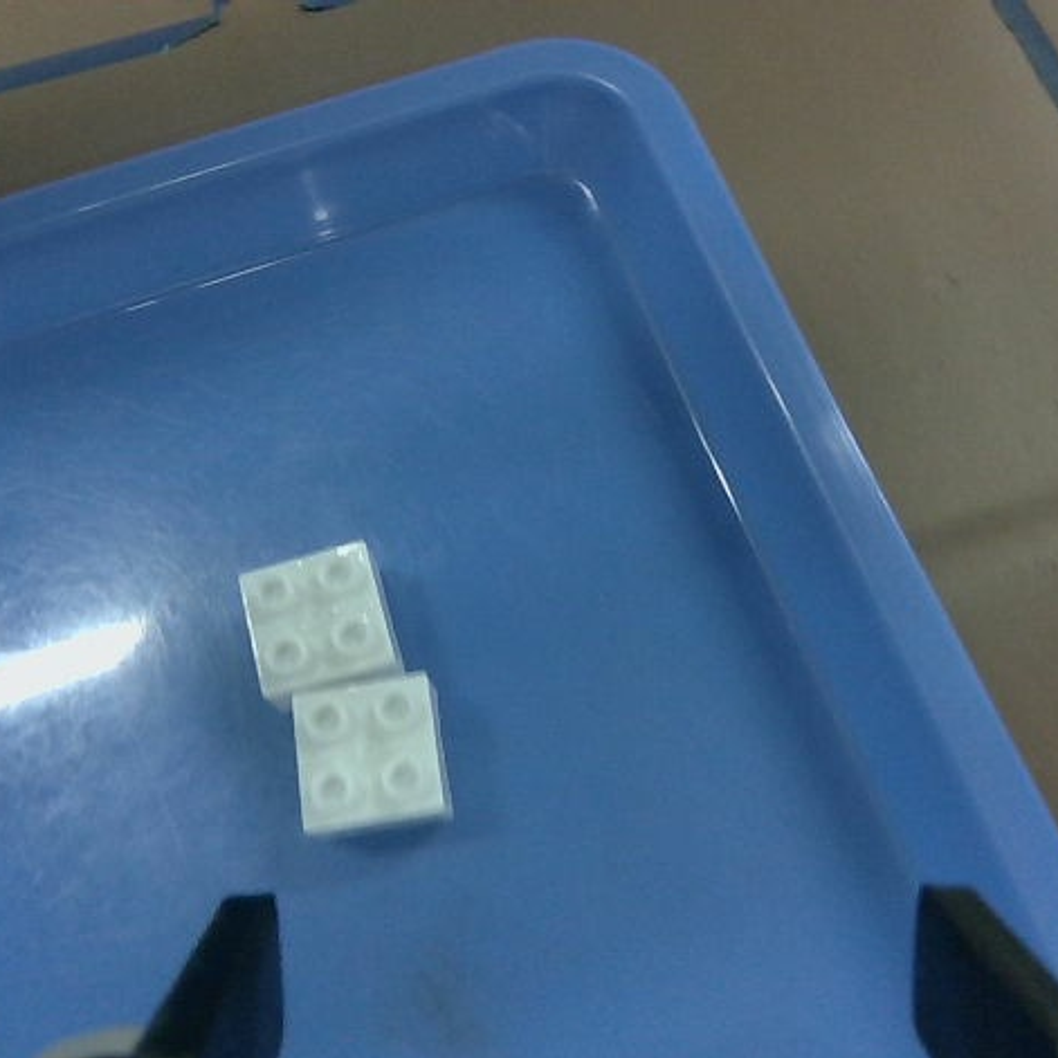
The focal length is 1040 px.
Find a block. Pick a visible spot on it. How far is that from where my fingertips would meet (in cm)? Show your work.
Where the fingertips would meet: pixel (593, 922), depth ≈ 16.0 cm
Block: pixel (367, 740), depth ≈ 23.8 cm
Ahead = object depth - fingertip depth = 23.8 - 16.0 = 7.8 cm
Right of the fingertips ≈ -4.7 cm
Down from the fingertips ≈ -1.2 cm
Straight-line distance = sqrt(ahead^2 + right^2 + down^2) = sqrt(7.8^2 + (-4.7)^2 + (-1.2)^2) = 9.2 cm
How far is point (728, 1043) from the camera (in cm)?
23.0
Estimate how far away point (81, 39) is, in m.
0.347
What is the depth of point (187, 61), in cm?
34.2
